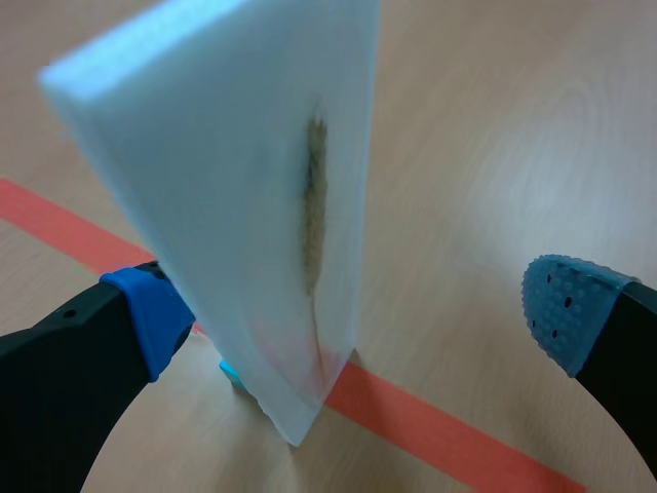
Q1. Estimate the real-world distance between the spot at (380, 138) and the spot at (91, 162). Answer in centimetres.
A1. 17.0 cm.

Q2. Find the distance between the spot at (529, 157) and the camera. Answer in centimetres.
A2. 23.3 cm.

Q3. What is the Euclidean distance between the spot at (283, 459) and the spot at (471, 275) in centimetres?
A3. 11.4 cm.

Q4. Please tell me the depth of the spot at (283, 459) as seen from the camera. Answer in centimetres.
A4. 14.9 cm.

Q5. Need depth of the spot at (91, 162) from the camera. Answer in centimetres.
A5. 23.2 cm.

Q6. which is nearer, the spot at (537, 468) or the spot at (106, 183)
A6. The spot at (537, 468).

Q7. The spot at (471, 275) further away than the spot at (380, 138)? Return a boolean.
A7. False

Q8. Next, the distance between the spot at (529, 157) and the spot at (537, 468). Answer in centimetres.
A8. 16.5 cm.

